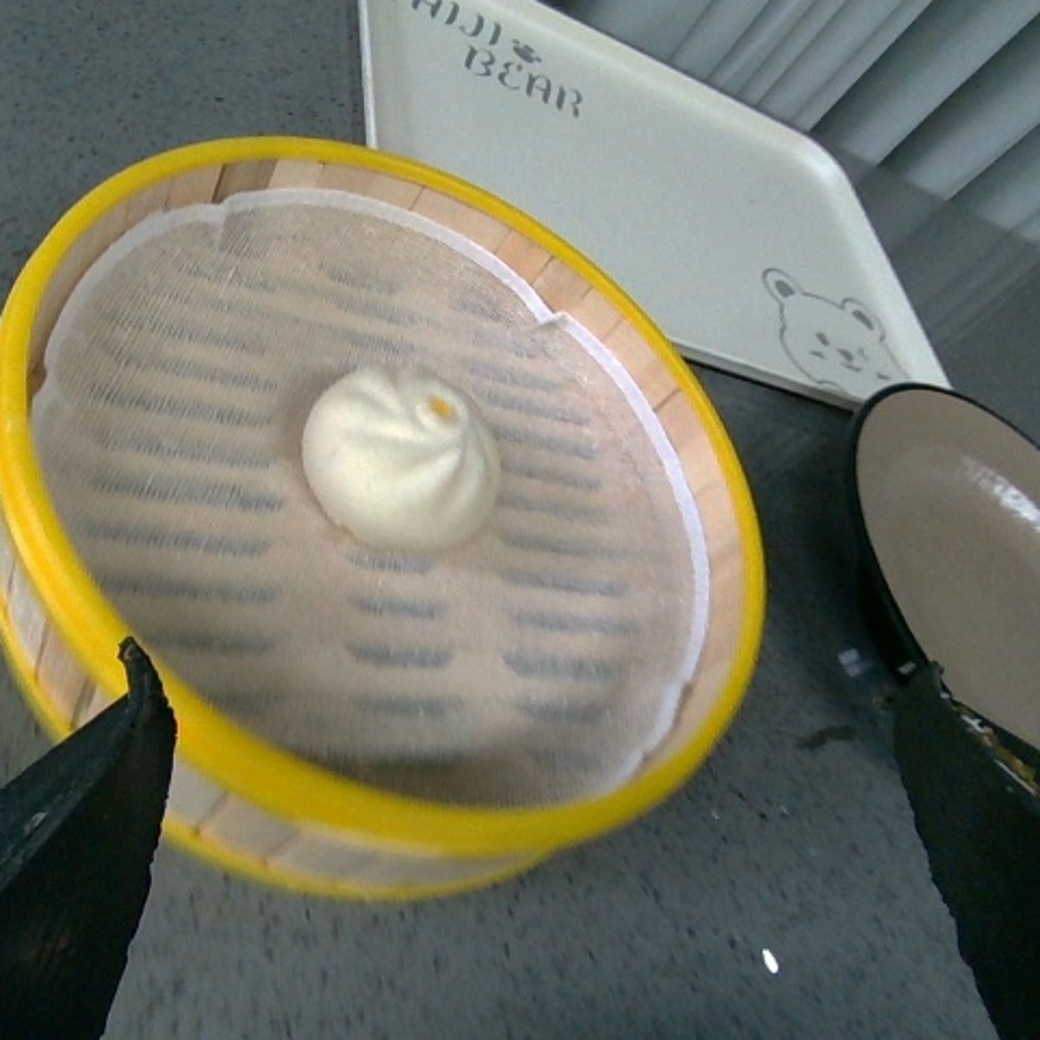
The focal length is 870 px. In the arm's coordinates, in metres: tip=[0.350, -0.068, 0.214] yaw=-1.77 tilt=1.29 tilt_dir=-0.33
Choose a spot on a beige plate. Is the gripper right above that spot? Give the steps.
Beige plate: at (1015, 586)
Going straight down, the gripper lands at: (222, 995)
Error right in the picture ≈ 0.346 m
Error up in the picture ≈ 0.212 m
Picture right, in the arm's axes = (cos(yaw), sin(yaw)) = (cos(-1.77), sin(-1.77)) = (-0.198, -0.980)
Picture up, in the arm's axes = (-sin(yaw), cos(yaw)) = (0.980, -0.198)
Move = error right · picture right + error up · picture up = 0.346 · (-0.198, -0.980) + 0.212 · (0.980, -0.198) = (0.139, -0.381) m
Target = tip + move = (0.350, -0.068) + (0.139, -0.381) = (0.489, -0.449) m
Distance to move = √(0.139² + (-0.381)²) = 0.406 m
Lined up (within 0.02 m)? 0.406 ≥ 0.02, so no
